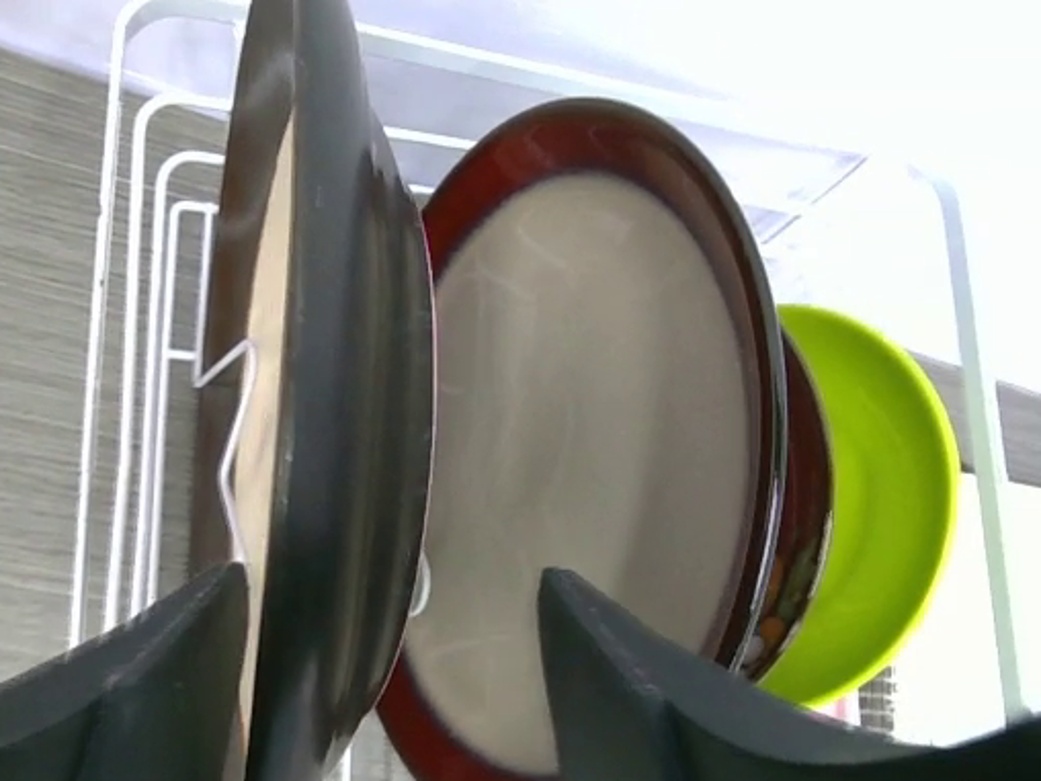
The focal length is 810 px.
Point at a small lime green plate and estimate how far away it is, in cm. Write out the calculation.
Position in the image: (888, 427)
Edge pixels: (855, 687), (872, 331)
Size in the image = sqrt((872 - 855)^2 + (687 - 331)^2) = 356 px
Physical size: about 11.7 cm
Depth = focal length * physical size / size in the image = 810 * 11.7 / 356 = 26.6 cm
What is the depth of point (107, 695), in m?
0.08
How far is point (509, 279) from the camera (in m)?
0.25
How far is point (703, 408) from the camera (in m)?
0.17
